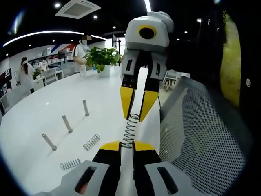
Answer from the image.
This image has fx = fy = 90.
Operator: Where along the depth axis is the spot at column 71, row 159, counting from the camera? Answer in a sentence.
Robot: It's about 134mm away.
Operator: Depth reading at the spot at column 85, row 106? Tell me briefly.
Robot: About 269mm.
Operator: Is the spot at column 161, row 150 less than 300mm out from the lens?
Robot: Yep
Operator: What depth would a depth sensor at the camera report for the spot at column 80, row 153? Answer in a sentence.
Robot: I'd estimate 156mm.
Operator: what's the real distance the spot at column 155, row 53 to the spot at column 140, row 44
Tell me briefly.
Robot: Looks like 34mm.
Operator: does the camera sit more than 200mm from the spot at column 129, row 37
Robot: Nope
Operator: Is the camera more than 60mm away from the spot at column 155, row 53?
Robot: Yep
